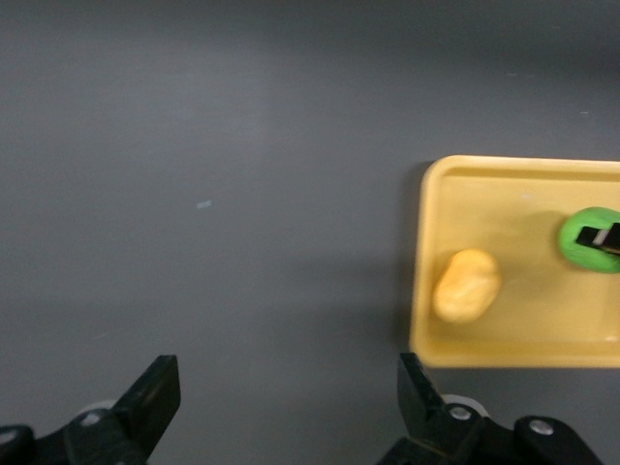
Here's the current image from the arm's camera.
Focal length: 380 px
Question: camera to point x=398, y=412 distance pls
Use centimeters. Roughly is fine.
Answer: around 51 cm

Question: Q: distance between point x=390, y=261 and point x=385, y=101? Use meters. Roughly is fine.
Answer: around 0.20 m

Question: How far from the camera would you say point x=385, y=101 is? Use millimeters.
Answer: around 445 mm

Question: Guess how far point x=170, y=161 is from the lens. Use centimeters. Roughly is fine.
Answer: around 44 cm

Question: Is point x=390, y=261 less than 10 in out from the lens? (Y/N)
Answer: N

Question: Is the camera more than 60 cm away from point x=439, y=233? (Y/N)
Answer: N

